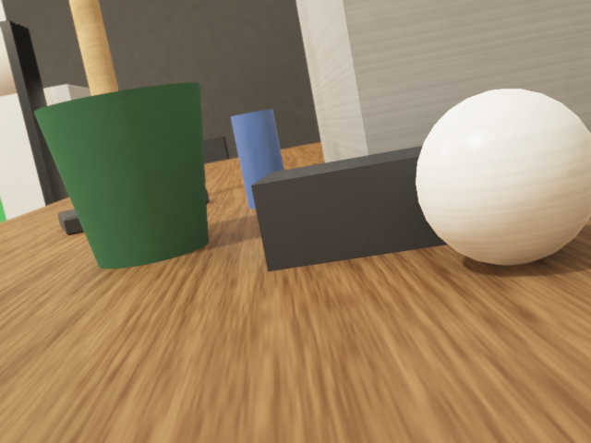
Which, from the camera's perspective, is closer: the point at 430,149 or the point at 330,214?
the point at 430,149

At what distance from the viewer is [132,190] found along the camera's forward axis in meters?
0.317

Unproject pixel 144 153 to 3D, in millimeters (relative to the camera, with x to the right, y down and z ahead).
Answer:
(-75, -34, 315)

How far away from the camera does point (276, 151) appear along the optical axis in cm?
46.7

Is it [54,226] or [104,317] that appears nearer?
[104,317]

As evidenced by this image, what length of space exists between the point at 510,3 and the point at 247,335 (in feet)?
0.683

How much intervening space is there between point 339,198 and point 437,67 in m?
0.092

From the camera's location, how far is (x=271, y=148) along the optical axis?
0.464 metres

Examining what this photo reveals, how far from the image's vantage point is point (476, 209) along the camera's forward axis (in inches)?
7.27

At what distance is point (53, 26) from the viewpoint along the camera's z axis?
4619 millimetres

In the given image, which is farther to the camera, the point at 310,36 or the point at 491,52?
the point at 310,36

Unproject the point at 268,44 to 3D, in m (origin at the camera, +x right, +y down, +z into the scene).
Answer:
(-0.156, -1.010, 3.606)

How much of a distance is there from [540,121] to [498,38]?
132mm

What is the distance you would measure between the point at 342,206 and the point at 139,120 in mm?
119

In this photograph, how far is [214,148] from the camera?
2383 millimetres

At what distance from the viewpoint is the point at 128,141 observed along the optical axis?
31.1 centimetres

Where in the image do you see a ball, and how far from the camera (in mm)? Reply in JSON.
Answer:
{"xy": [506, 176], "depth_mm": 179}

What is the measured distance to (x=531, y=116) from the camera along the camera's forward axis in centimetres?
18.3
